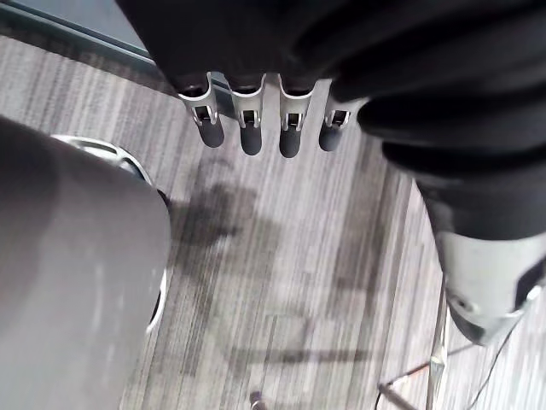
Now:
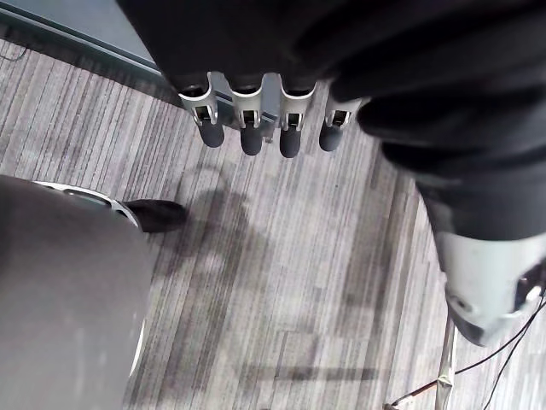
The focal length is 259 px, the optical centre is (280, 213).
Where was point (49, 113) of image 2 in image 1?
[19, 101]
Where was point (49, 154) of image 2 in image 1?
hidden
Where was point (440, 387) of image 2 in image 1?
[433, 367]
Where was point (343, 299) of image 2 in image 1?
[333, 282]
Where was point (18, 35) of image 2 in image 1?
out of view
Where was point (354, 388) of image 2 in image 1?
[347, 369]
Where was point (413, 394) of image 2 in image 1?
[408, 374]
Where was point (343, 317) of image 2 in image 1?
[334, 300]
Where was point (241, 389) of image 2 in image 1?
[231, 372]
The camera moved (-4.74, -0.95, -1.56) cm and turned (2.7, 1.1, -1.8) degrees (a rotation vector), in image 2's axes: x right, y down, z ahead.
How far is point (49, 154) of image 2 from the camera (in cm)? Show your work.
Match in image 1: hidden, so can't triangulate
Depth by eye ≈ 48.9 cm
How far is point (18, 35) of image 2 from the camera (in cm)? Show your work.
Match in image 1: out of view, so can't triangulate
Depth by eye ≈ 46.1 cm
